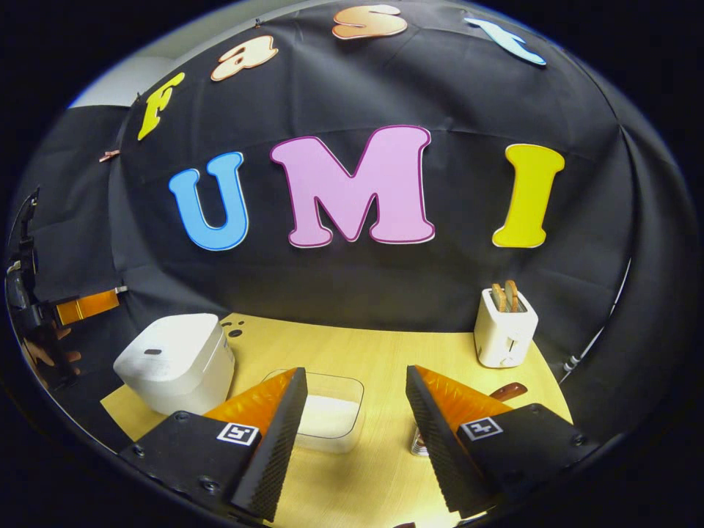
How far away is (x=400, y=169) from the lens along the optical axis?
45.5 centimetres

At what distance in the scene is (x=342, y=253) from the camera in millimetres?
588

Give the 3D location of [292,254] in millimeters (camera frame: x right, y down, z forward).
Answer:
(-162, -31, 618)

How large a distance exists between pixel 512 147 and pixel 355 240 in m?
0.461

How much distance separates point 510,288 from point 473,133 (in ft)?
1.417

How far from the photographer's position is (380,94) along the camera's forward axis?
0.383 meters

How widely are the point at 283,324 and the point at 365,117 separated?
30.80 inches

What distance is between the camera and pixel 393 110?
1.301 feet

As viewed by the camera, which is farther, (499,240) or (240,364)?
(240,364)

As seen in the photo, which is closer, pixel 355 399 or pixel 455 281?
pixel 355 399

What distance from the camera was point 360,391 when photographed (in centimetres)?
46.2

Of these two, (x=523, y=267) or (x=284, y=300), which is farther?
(x=284, y=300)

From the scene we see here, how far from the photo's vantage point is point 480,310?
0.561 meters

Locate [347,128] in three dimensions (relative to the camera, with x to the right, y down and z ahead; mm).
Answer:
(-8, -336, 432)

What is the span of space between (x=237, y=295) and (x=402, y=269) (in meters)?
0.575

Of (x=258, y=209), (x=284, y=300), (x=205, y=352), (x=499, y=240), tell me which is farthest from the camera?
(x=284, y=300)

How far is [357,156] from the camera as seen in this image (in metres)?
0.458

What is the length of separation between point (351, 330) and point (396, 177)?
0.541 metres

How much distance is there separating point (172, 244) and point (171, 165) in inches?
11.29

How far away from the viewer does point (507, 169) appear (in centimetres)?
39.8

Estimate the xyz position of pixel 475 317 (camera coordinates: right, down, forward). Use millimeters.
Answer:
(370, 179, 611)

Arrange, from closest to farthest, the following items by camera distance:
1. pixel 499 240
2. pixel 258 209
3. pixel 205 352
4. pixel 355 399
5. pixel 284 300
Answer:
1. pixel 205 352
2. pixel 355 399
3. pixel 499 240
4. pixel 258 209
5. pixel 284 300

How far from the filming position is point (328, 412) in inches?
15.37
